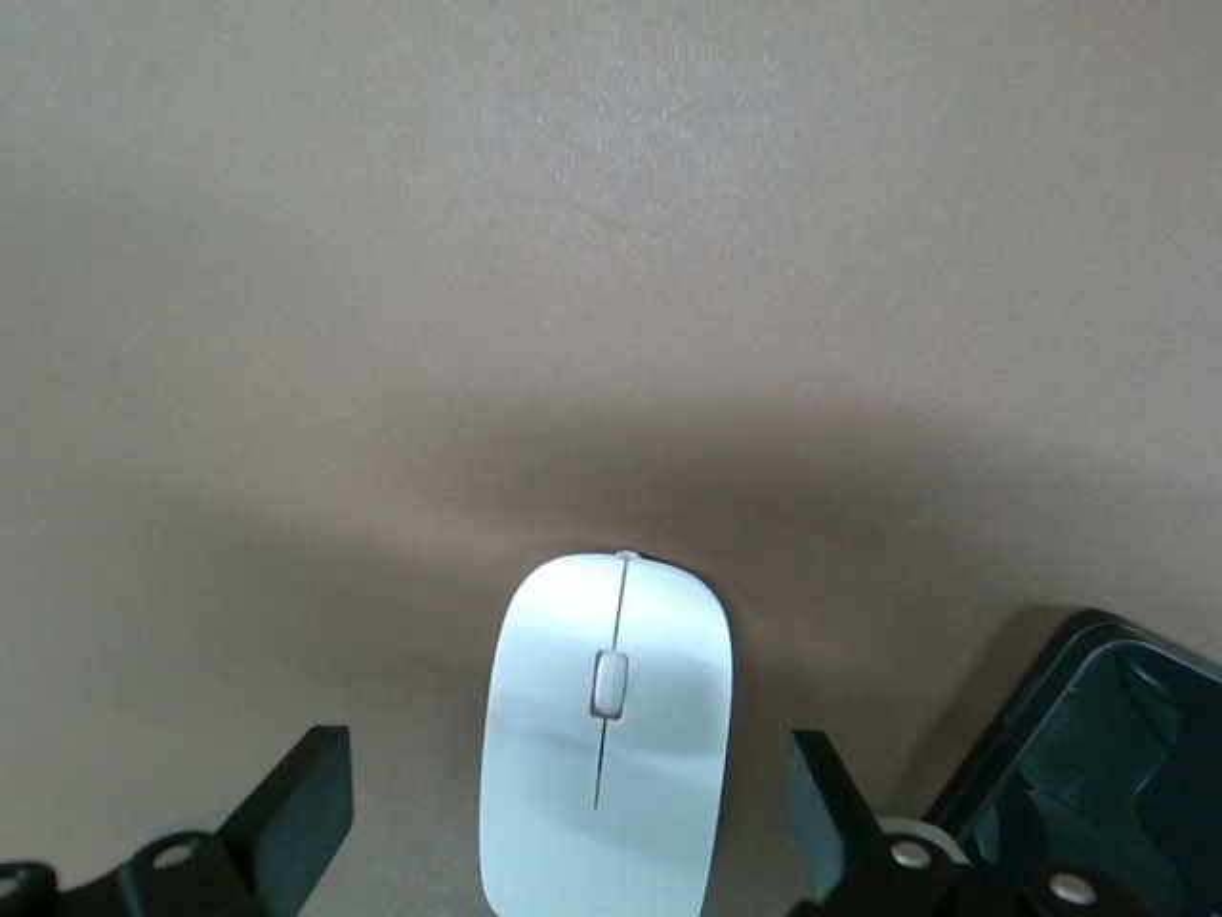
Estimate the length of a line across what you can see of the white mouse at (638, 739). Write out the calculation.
True size ≈ 6.0 cm
Edges: (485, 728), (727, 746)
Apparent size = √((727 - 485)² + (746 - 728)²) = 243 px
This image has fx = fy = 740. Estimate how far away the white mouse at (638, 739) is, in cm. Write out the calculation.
Distance = focal length · true size / apparent size = 740 · 6.0 / 243 = 18.3 cm
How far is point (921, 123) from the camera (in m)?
0.155
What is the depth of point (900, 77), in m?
0.154
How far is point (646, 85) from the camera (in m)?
0.160
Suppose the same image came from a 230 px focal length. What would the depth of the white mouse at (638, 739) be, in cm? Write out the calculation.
Distance = focal length · true size / apparent size = 230 · 6.0 / 243 = 5.7 cm
